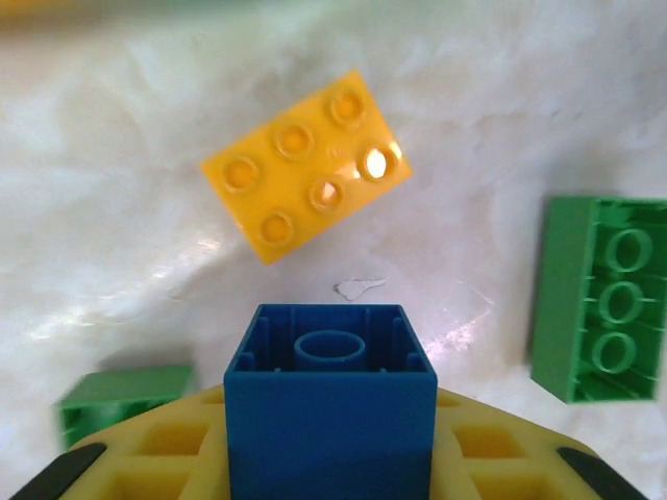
Depth of the orange brick located at [305, 168] from the viewer? Roughly is fine. Reply in plain English.
0.11m from the camera.

Find the depth of the blue brick located at [330, 385]. Roughly is fine. Reply in plain English.
Around 0.05m.

How far back from the lens is the point at [438, 219]? Roughly is fine. Reply in plain English.
Somewhere near 0.13m.

Not the pixel distance, the real one: how far is the table located at [125, 240] from the orange brick located at [305, 168]? Roughly is fine. Reply in plain English.
Roughly 0.06m in a straight line.

Can you tell how far the green brick located at [123, 399] is from the camera? Roughly is fine. Reply in plain English.
I'd estimate 0.11m.

Based on this photo, what's the distance between the blue brick located at [330, 385] and the green brick located at [123, 399]? Roughly is fine. Reply in plain English.
~0.08m

